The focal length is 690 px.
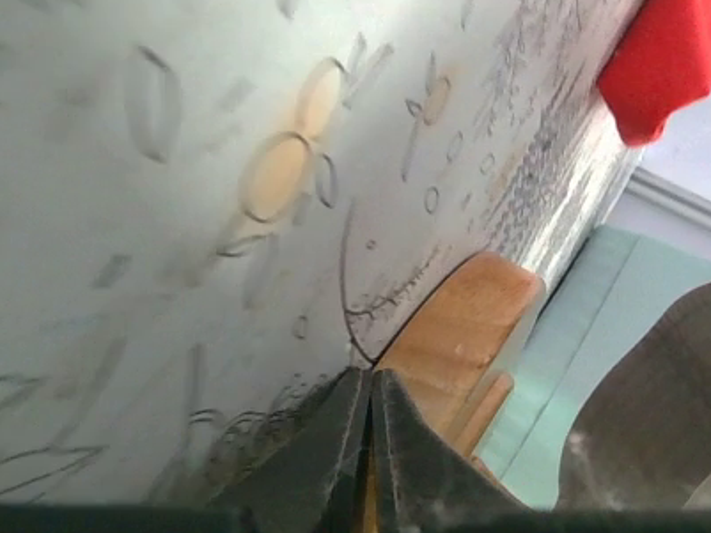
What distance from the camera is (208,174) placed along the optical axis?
0.066m

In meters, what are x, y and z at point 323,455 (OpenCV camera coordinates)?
(-0.004, 0.027, 0.097)

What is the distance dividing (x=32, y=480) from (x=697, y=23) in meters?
0.249

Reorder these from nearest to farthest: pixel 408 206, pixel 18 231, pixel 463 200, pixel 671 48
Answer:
1. pixel 18 231
2. pixel 408 206
3. pixel 463 200
4. pixel 671 48

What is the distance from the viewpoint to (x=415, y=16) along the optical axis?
89 millimetres

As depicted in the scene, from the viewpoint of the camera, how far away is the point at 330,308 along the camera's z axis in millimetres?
115

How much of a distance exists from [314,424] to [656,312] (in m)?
0.569

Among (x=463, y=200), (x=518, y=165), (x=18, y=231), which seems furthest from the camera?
(x=518, y=165)

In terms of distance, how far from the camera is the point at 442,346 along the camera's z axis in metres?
0.163

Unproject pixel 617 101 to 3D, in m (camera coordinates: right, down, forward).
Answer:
(0.093, -0.058, 0.242)

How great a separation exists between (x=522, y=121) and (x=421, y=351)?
62mm

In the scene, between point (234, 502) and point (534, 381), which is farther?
point (534, 381)

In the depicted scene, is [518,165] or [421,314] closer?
[421,314]

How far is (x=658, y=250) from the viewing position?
67.7 centimetres

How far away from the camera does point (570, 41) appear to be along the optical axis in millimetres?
173

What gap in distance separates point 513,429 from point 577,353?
8.7 centimetres

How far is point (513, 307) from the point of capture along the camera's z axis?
0.171 metres

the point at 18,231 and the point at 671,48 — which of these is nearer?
the point at 18,231

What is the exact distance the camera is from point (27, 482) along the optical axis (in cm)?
6.4

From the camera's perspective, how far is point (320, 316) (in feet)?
0.367

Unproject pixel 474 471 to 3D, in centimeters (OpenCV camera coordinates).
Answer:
(1.6, 2.8, 9.1)

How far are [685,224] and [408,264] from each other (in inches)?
35.62
